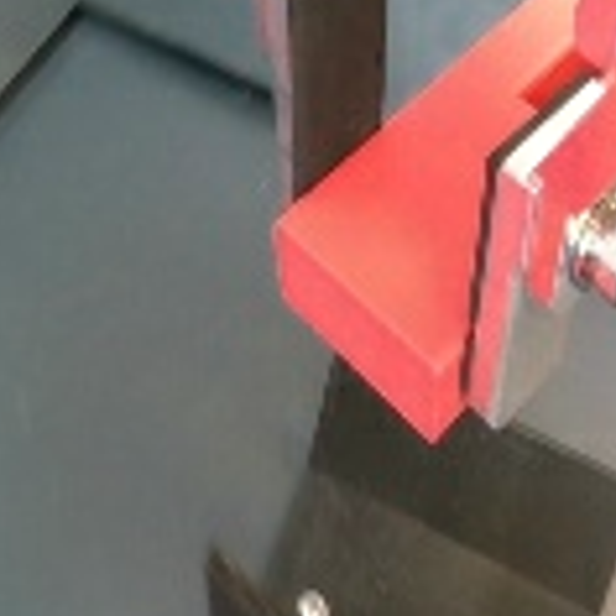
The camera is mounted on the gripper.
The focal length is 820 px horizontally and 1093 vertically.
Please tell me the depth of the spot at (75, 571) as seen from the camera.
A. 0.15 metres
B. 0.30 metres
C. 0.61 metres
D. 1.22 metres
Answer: B
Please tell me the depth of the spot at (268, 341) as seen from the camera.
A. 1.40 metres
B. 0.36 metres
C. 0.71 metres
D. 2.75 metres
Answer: B
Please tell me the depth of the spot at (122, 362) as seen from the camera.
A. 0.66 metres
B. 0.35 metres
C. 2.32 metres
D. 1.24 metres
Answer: B
